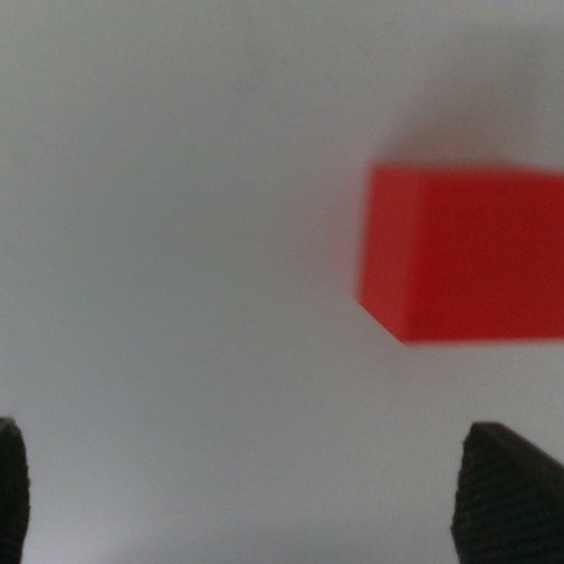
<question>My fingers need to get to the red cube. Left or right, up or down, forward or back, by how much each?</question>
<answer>Right by 6.9 centimetres, then up by 1.2 centimetres, then forward by 8.8 centimetres</answer>
